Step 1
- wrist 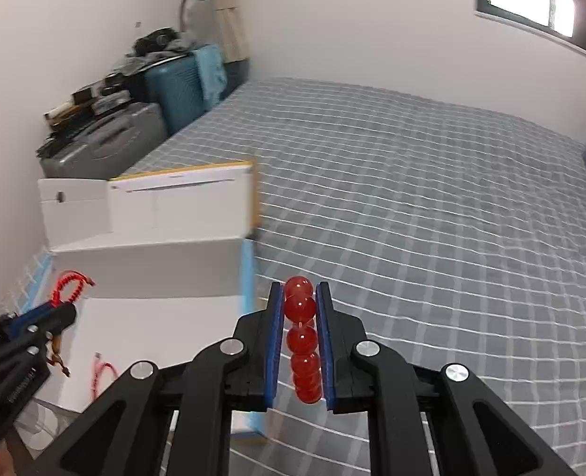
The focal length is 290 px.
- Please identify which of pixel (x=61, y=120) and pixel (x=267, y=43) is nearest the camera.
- The nearer one is pixel (x=61, y=120).
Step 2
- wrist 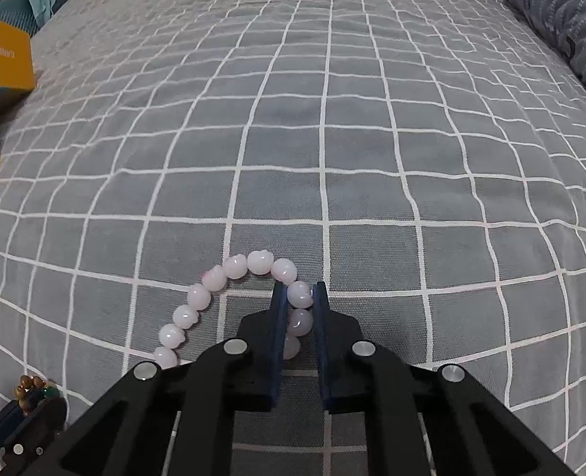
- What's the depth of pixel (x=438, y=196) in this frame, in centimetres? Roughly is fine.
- It's 15 cm away.
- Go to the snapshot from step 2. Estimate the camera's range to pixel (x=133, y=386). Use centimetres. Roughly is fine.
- About 6 cm from the camera.
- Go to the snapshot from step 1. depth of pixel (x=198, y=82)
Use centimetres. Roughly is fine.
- Around 97 cm.
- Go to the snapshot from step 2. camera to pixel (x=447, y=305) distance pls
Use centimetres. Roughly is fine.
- Looks like 13 cm.
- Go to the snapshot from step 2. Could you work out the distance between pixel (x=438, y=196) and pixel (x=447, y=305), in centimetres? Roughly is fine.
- It's about 7 cm.
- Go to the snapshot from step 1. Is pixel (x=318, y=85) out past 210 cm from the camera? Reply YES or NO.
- NO.
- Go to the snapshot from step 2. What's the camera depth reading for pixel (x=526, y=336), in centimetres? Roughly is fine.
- I'd estimate 11 cm.
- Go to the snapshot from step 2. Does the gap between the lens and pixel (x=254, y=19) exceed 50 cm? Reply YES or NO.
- NO.
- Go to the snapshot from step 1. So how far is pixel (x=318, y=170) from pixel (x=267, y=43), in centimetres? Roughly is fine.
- I get 79 cm.
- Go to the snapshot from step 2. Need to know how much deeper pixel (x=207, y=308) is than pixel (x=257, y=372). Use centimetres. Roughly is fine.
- Close to 6 cm.
